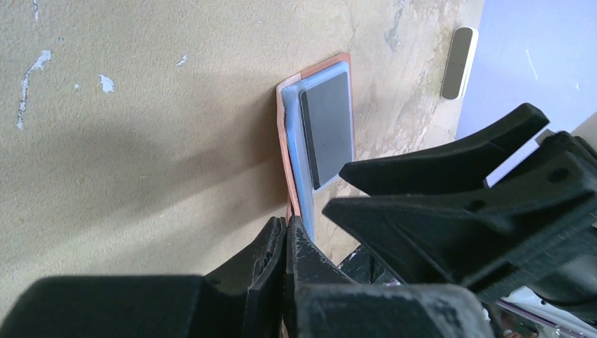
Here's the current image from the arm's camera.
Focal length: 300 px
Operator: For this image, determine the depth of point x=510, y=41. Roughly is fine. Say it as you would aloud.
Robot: Five hundred thirty-nine millimetres
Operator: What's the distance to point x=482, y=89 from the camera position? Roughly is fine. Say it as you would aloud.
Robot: Five hundred ninety-four millimetres
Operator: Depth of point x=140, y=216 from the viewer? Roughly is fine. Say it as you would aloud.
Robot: One hundred fifty-five millimetres
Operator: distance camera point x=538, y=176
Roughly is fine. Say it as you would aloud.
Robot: One hundred twenty-eight millimetres
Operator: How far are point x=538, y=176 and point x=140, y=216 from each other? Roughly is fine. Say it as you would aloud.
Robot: One hundred eighty-eight millimetres
